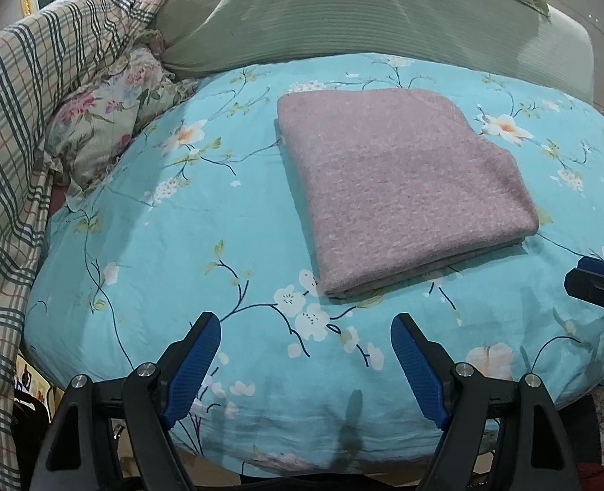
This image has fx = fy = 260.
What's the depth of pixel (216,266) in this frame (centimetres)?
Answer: 22.9 centimetres
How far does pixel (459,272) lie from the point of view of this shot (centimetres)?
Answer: 18.7 centimetres
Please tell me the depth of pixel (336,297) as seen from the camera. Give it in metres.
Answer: 0.192 metres
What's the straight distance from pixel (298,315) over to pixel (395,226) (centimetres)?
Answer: 9.6 centimetres
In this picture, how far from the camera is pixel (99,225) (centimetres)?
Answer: 30.1 centimetres
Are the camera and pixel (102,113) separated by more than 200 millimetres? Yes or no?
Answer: yes
